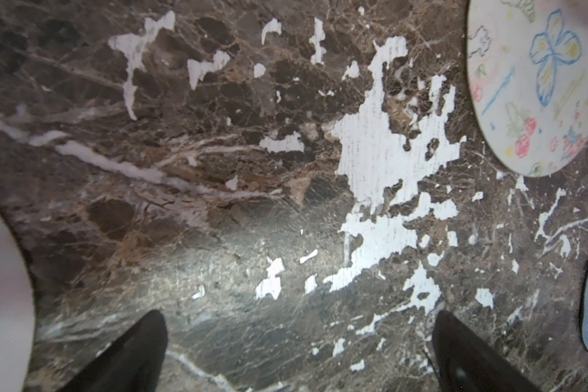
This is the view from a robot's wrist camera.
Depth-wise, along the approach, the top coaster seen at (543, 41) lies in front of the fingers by 6.1 inches.
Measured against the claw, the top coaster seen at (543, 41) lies right.
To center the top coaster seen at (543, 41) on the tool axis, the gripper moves 7.0 inches to the right and 2.9 inches up.
